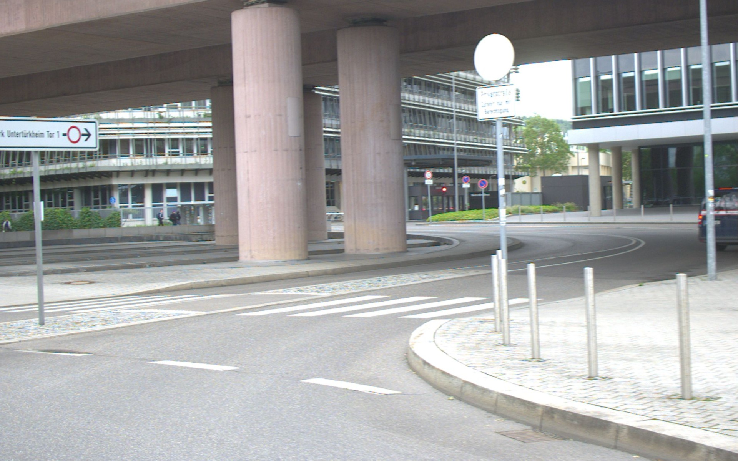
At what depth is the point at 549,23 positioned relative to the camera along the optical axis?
4923 cm

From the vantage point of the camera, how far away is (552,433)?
30.8 ft

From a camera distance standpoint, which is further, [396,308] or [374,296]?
[374,296]

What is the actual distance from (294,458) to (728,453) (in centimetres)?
279

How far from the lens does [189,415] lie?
10876 mm

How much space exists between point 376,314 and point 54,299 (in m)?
10.1

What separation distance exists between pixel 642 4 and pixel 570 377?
3743cm

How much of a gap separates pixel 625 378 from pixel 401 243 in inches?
1196

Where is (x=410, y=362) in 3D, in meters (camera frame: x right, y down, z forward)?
(0.48, 1.49, 14.45)

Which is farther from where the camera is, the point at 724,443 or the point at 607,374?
the point at 607,374

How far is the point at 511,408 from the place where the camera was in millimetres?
10132

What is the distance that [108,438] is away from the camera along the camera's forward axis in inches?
383

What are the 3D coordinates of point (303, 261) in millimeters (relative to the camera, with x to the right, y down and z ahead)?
(-1799, 1023, 37662)

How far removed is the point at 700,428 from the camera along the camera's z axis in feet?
28.1

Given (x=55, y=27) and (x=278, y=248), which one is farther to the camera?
(x=55, y=27)

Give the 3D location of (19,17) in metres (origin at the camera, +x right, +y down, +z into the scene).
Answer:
(-11.85, -7.05, 44.94)

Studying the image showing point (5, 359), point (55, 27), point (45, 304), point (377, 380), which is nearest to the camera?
point (377, 380)

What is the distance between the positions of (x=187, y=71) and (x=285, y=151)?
25282mm

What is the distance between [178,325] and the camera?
20.6 metres

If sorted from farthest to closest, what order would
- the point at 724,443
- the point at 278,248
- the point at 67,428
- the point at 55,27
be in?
the point at 55,27 > the point at 278,248 > the point at 67,428 > the point at 724,443

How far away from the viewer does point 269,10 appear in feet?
124

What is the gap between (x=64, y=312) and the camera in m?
24.6

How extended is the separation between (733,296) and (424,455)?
14163mm
